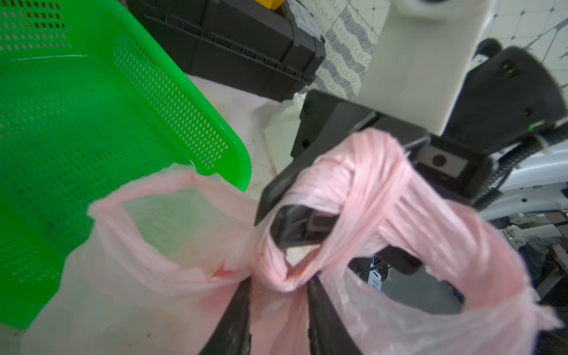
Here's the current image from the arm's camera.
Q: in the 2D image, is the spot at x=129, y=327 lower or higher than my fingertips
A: In the 2D image, the spot at x=129, y=327 appears lower than the fingertips.
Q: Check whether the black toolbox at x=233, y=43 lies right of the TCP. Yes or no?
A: No.
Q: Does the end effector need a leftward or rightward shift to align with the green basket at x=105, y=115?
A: Confirmed: left.
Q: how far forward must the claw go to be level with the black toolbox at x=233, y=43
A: Roughly 16.1 inches ahead of the tips.
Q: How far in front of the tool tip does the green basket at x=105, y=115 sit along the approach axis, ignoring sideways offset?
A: It's 10.0 inches.
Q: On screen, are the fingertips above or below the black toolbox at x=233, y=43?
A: In the image, the fingertips are below the black toolbox at x=233, y=43.
